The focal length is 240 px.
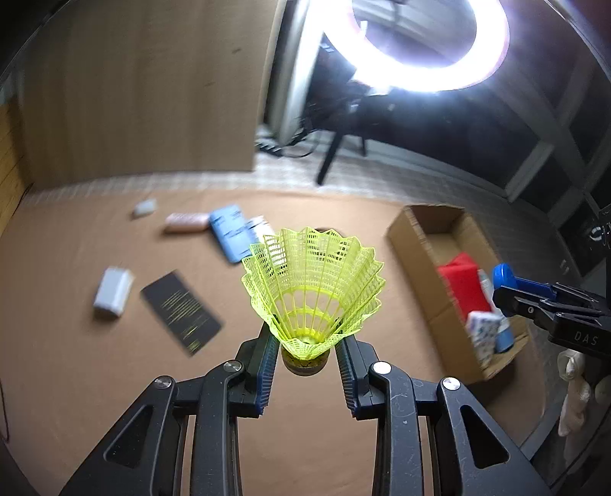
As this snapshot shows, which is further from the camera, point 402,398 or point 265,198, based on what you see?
point 265,198

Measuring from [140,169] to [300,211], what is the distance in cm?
29.6

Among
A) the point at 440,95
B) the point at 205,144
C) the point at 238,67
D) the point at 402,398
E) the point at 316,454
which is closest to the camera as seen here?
the point at 402,398

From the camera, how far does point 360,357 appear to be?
85mm

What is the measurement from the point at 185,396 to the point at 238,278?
0.204 meters

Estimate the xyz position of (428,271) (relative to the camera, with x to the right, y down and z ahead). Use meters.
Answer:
(0.153, 0.013, 0.269)

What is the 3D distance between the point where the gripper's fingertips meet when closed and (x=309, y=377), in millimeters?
117

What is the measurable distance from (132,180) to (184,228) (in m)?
0.183

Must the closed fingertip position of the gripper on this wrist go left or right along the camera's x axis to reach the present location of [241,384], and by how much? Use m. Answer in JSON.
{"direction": "left", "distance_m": 0.022}

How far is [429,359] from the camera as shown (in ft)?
0.815

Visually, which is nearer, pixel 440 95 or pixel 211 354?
pixel 211 354

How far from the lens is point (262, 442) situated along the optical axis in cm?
16.7

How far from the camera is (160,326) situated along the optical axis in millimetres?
205

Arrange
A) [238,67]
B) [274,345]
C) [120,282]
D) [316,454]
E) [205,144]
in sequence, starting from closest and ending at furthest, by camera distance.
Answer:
[274,345], [316,454], [120,282], [238,67], [205,144]

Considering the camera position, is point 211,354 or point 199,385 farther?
point 211,354

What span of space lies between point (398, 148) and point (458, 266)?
39.2cm

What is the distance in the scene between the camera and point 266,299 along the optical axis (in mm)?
97

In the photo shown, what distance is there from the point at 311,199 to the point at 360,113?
0.283m

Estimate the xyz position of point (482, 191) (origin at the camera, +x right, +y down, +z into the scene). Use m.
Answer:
(0.599, -0.236, 0.612)

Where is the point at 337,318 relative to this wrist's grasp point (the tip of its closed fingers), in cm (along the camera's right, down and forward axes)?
(1.4, -0.8, -2.5)

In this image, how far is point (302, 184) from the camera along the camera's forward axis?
15.01 inches

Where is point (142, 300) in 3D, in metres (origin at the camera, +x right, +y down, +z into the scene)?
(-0.184, 0.044, 0.214)

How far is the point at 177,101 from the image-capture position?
25.3cm

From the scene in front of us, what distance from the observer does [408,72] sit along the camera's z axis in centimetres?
23.8

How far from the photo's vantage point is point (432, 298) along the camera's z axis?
10.47 inches

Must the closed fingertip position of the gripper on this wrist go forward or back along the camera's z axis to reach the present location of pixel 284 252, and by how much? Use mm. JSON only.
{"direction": "back", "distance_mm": 28}

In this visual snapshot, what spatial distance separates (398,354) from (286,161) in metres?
0.369
